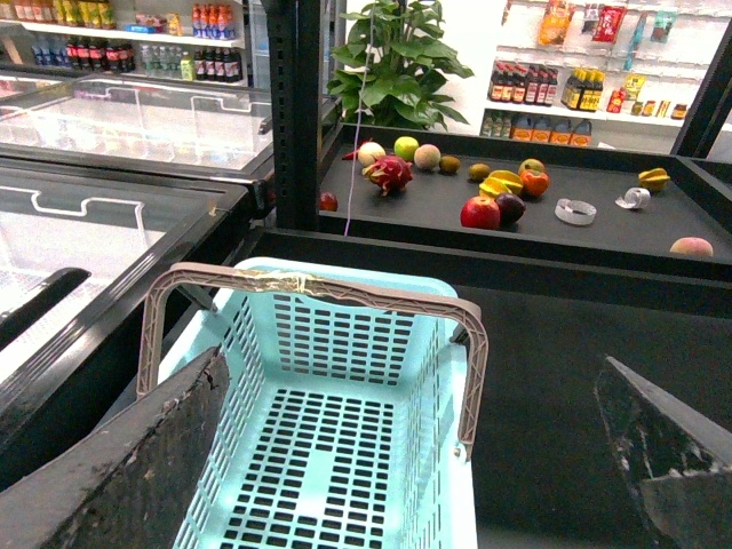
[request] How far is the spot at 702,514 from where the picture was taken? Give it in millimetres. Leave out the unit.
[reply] 71
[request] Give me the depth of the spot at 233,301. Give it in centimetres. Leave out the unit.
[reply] 55.1
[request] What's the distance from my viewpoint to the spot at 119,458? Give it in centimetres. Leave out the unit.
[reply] 6.6
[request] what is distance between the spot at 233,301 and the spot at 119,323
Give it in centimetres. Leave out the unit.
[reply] 14.0
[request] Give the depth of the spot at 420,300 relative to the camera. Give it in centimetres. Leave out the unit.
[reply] 35.7
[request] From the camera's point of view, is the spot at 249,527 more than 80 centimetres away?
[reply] No
